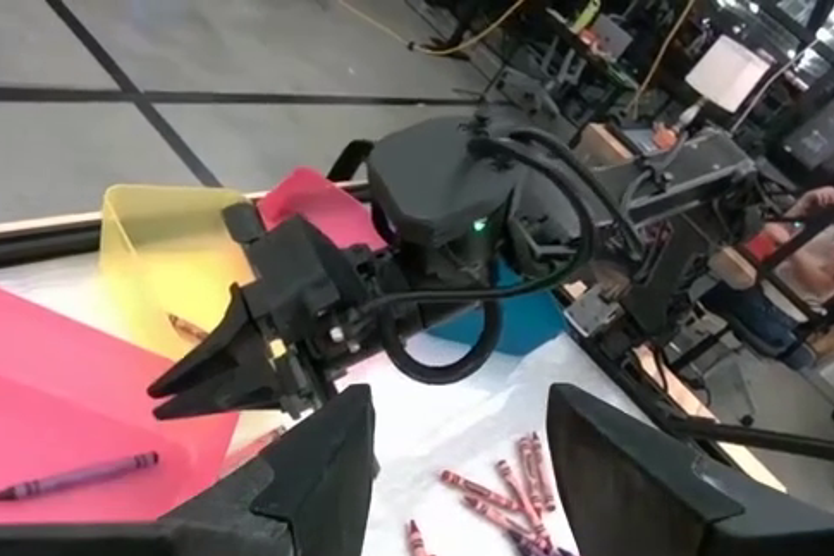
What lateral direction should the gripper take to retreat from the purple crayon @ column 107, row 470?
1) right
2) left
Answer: 1) right
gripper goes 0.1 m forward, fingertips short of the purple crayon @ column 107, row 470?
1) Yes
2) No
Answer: 1) Yes
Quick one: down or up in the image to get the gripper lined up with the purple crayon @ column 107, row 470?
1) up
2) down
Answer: 2) down
